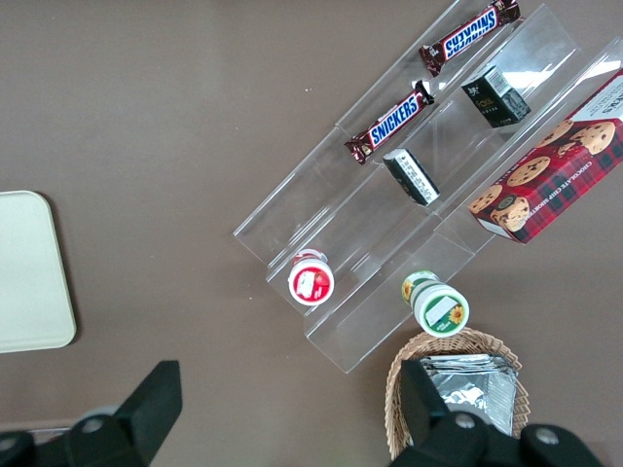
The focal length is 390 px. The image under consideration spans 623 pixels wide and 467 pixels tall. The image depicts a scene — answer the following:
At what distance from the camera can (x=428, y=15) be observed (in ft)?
1.835

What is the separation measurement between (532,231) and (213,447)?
0.605 metres

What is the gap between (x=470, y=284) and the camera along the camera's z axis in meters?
0.618

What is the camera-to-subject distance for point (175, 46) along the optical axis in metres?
0.551

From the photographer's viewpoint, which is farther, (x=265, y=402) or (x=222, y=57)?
(x=265, y=402)

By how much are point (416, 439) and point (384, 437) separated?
0.618 m

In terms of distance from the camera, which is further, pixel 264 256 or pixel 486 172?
pixel 264 256

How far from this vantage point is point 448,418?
0.102 metres

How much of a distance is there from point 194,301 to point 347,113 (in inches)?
14.85

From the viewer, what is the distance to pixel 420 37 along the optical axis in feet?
1.835

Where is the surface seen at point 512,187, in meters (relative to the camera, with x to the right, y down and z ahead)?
(0.189, -0.042, 0.375)

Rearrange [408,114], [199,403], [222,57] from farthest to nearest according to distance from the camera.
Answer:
1. [199,403]
2. [222,57]
3. [408,114]

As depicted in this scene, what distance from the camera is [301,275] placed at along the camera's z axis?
0.422 meters

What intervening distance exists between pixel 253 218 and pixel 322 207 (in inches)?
4.23

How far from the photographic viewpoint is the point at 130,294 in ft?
2.007

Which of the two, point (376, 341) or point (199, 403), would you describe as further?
point (199, 403)

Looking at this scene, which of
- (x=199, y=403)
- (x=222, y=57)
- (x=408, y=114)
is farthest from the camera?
(x=199, y=403)

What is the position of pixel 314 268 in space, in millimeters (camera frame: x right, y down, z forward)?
(-3, 41, 421)

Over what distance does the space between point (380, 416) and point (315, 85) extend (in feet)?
1.801

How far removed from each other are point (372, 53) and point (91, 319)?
59.6 centimetres

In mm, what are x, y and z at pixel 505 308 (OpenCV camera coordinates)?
(304, 127, 627)

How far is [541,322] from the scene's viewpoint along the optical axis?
2.084 feet

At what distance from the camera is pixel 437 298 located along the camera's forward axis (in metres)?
0.381
